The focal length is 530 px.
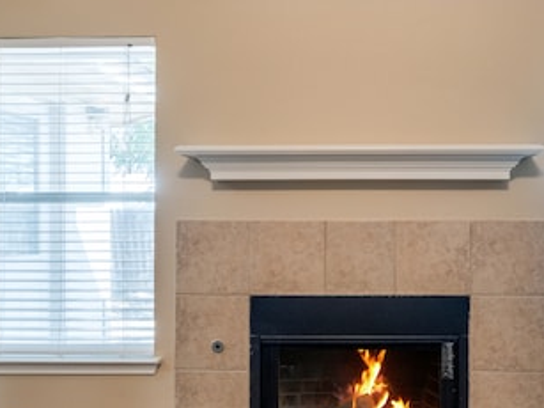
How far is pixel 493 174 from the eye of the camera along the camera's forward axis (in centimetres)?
206

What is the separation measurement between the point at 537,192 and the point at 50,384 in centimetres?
222

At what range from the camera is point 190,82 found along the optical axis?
7.72ft

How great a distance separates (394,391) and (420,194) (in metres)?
0.88

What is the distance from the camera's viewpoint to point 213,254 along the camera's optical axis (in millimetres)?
2301

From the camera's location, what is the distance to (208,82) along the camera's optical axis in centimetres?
234

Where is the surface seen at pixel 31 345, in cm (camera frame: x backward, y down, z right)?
(-243, 62, -102)

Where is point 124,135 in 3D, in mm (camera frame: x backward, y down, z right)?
(-2419, -286, -613)

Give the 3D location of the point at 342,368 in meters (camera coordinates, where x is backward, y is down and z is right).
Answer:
(-2.30, 0.73, 0.32)

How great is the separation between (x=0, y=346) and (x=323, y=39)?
191 centimetres

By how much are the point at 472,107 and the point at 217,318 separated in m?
1.40

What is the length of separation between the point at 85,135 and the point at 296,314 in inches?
46.9

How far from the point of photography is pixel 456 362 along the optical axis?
2.13m

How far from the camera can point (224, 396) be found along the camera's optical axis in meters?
2.26

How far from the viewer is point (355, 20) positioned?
7.40 feet

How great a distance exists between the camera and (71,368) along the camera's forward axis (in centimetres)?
236

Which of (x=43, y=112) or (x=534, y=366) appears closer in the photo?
(x=534, y=366)

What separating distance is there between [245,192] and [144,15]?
0.87 m

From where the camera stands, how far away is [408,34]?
2219 mm
